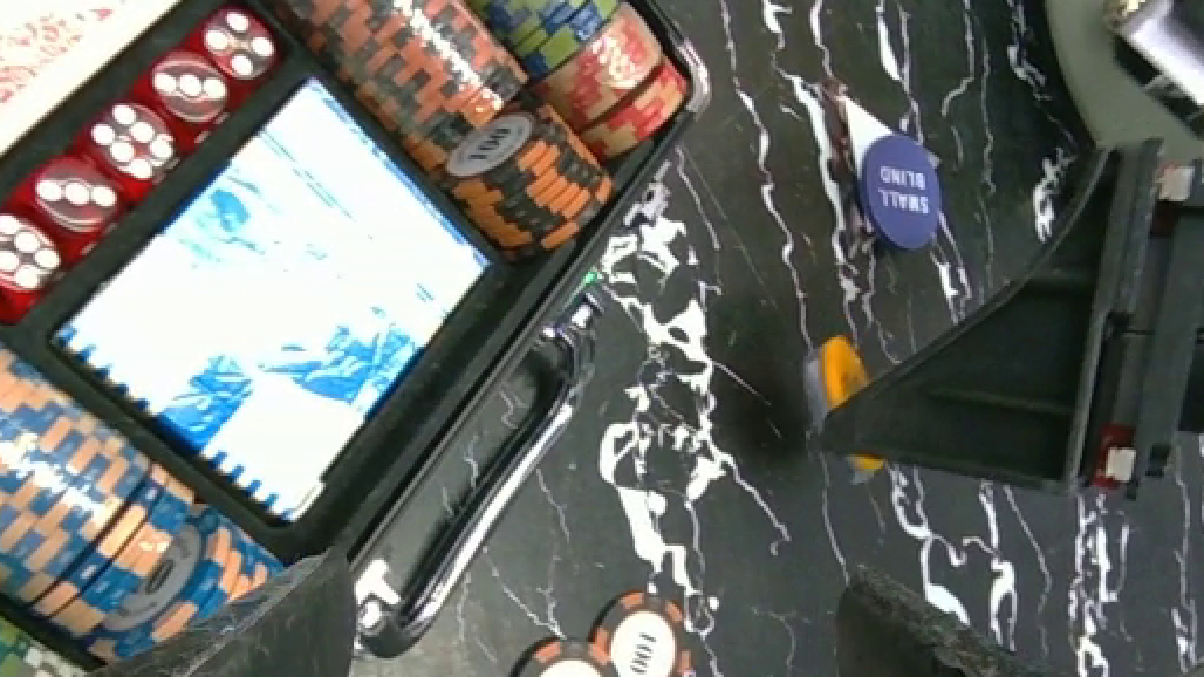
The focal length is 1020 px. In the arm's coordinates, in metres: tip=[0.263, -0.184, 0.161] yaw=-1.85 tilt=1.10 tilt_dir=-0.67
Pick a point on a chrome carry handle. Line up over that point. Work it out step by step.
Chrome carry handle: at (397, 612)
Going straight down, the gripper lands at: (263, 565)
Gap right in the image ≈ 0.035 m
Gap up in the image ≈ -0.013 m
Image right, in the arm's axes = (cos(yaw), sin(yaw)) = (cos(-1.85), sin(-1.85)) = (-0.276, -0.961)
Image up, in the arm's axes = (-sin(yaw), cos(yaw)) = (0.961, -0.276)
Move = gap right × image right + gap up × image up = 0.035 × (-0.276, -0.961) + (-0.013) × (0.961, -0.276) = (-0.022, -0.030) m
Target = tip + move = (0.263, -0.184) + (-0.022, -0.030) = (0.241, -0.214) m
Distance to move = √((-0.022)² + (-0.030)²) = 0.037 m
Lined up before moving (within 0.02 m)? 0.037 ≥ 0.02, so no
